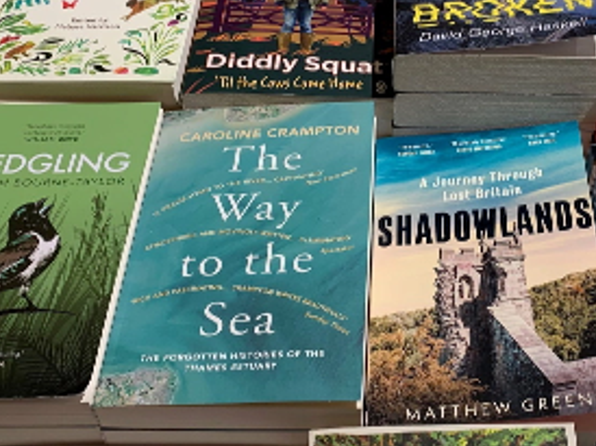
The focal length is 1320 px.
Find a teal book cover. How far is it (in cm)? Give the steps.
Pixel: (249, 262)
Edge pixels: (185, 403), (318, 105)
Apparent size = √((318 - 185)² + (403 - 105)²) = 326 px
Actual size ≈ 17.4 cm
Depth = focal length × actual size / apparent size = 1320 × 17.4 / 326 = 70.5 cm
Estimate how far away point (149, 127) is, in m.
0.76
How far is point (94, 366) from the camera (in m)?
0.65
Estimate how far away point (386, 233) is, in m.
0.74
